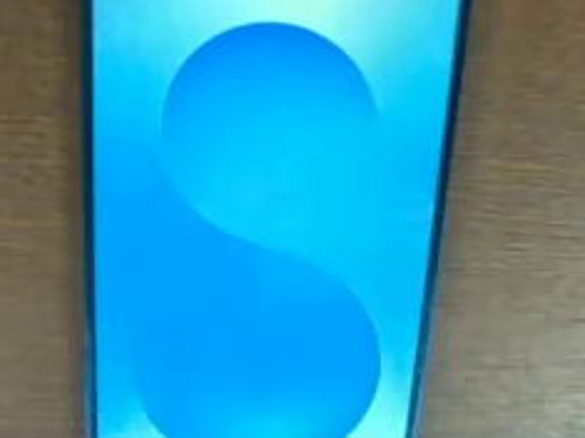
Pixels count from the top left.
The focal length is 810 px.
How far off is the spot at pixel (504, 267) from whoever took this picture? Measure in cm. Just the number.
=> 18.8
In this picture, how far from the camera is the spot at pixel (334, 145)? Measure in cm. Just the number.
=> 16.7
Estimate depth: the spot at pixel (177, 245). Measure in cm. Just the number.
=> 17.3
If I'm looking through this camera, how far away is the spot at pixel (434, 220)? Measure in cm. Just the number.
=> 17.3
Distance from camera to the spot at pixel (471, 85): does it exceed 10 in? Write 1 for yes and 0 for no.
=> 0
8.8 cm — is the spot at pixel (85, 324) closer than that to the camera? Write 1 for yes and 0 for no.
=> 0
